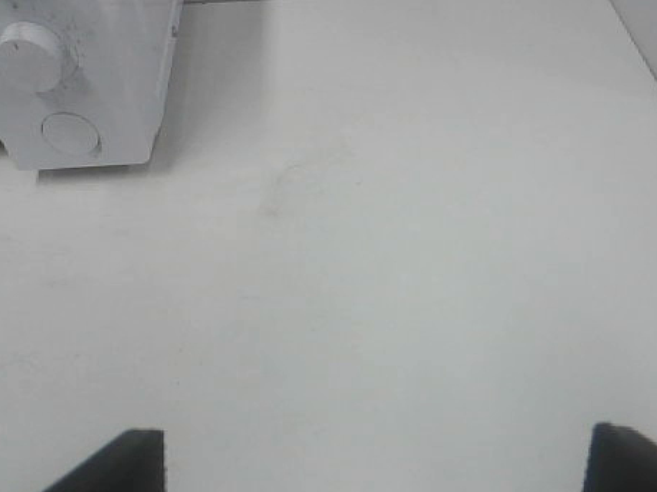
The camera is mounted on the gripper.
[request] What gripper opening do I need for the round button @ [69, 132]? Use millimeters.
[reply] That'd be about 36mm.
